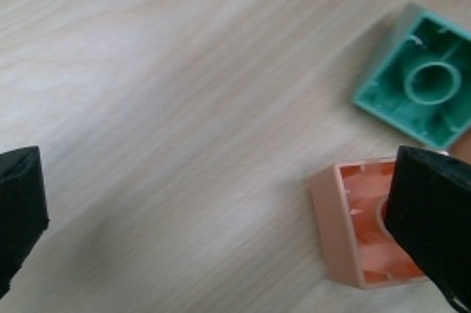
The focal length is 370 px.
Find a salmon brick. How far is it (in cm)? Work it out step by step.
Location: (367, 226)
Edge pixels: (346, 163), (378, 287)
Apparent size = √((378 − 346)² + (287 − 163)²) = 128 px
Physical size ≈ 3.0 cm
Depth = focal length × physical size / apparent size = 370 × 3.0 / 128 = 8.7 cm
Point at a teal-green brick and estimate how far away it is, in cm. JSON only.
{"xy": [441, 77], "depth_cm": 10.9}
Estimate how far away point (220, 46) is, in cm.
13.1
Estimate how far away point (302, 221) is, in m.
0.12
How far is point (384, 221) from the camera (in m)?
0.09
